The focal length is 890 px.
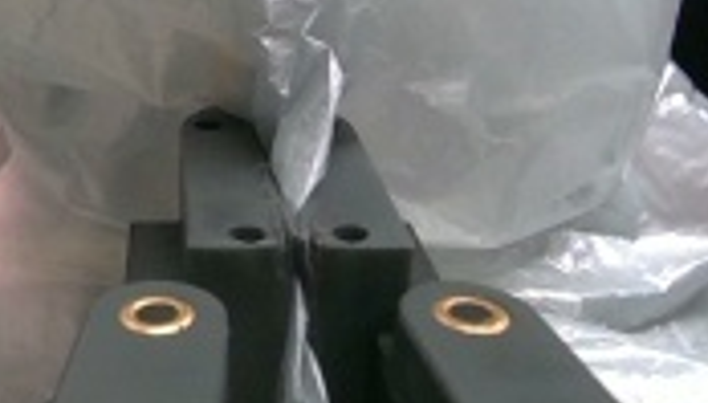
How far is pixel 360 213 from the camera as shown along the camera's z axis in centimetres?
8.9

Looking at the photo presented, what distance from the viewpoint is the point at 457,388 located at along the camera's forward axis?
68 millimetres

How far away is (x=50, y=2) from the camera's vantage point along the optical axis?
0.343 ft

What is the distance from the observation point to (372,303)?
0.085 metres

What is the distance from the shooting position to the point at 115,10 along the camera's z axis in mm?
106
